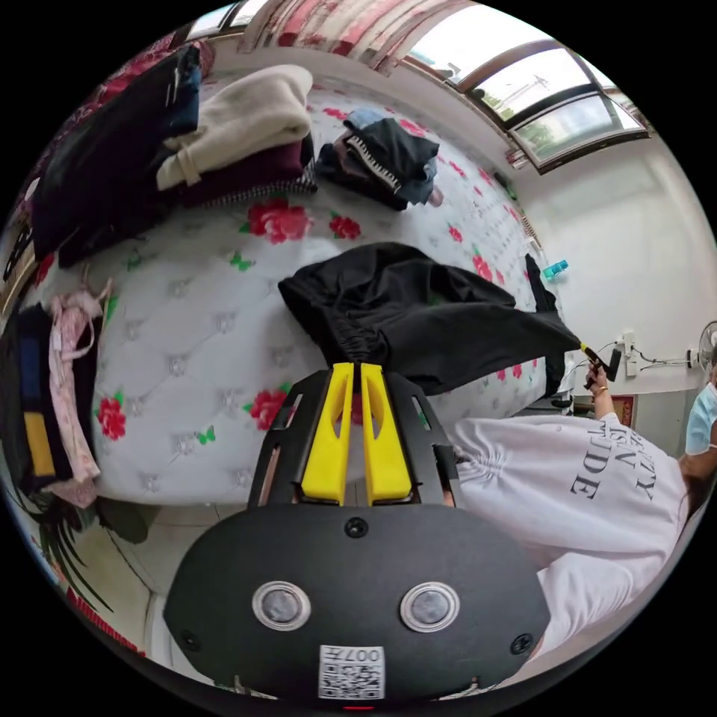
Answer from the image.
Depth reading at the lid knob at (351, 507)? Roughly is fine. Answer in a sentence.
I can't tell, because I don't see any lid knob.
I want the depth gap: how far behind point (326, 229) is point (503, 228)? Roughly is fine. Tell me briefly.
0.62 m.
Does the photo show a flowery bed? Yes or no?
yes
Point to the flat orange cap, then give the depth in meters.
This photo doesn't show any flat orange cap.
